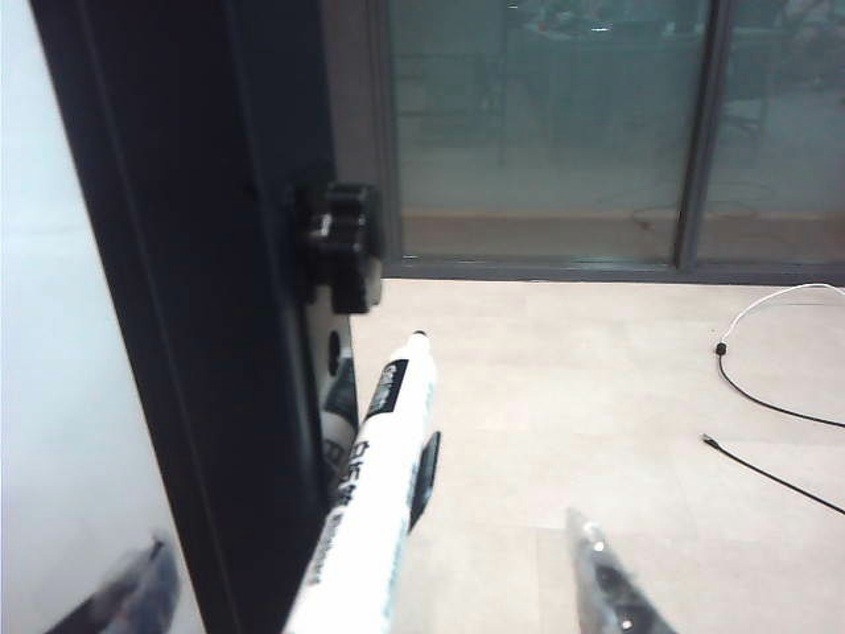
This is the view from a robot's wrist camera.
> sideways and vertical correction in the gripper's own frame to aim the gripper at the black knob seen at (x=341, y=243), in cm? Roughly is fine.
left by 1 / up by 4
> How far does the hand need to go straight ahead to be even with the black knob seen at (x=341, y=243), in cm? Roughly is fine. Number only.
3
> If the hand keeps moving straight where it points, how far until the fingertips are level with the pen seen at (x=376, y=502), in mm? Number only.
15
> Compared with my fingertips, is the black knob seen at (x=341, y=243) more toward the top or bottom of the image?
top
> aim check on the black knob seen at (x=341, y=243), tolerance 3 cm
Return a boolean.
false
